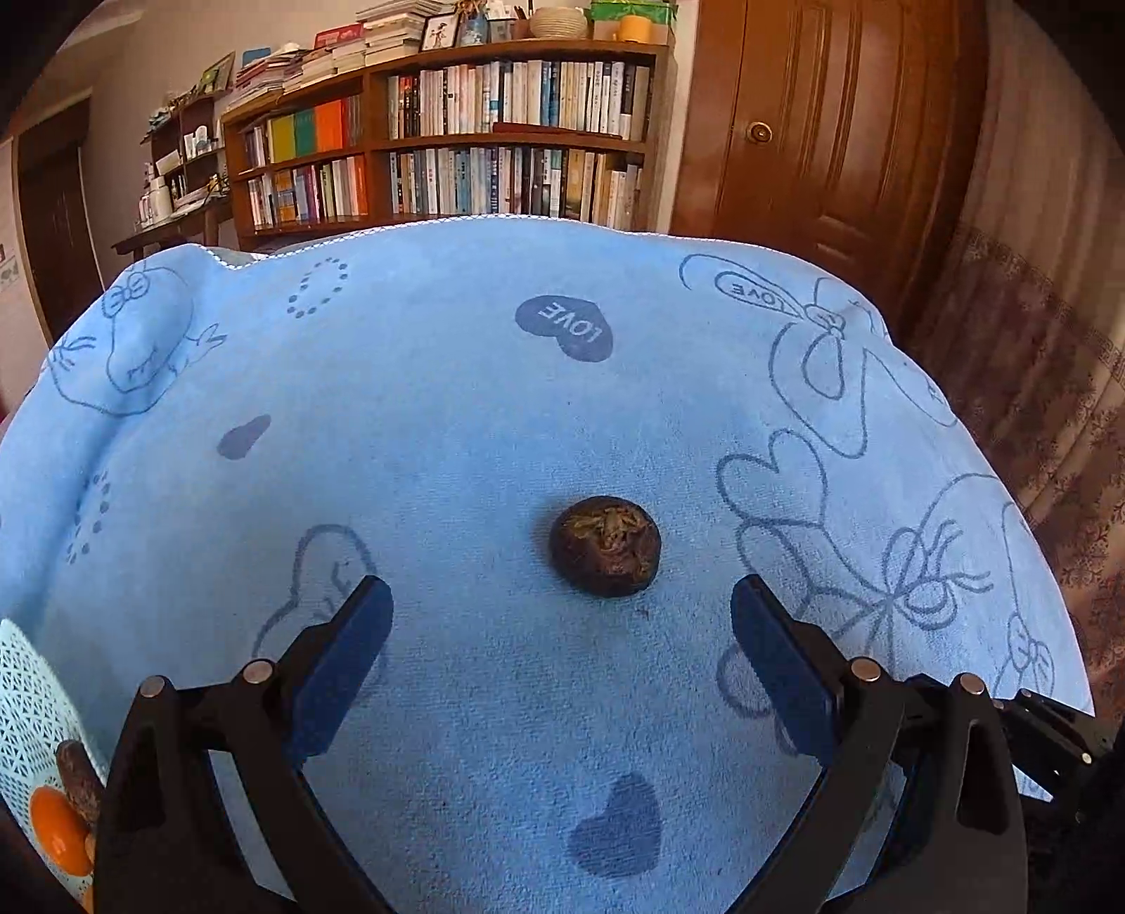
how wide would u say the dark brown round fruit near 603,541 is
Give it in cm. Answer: 4.2
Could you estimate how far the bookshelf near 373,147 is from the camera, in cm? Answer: 95.3
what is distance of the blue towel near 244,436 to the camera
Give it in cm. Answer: 19.2
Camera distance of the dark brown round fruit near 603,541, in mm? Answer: 151
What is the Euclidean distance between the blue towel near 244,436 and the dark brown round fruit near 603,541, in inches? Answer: 7.7
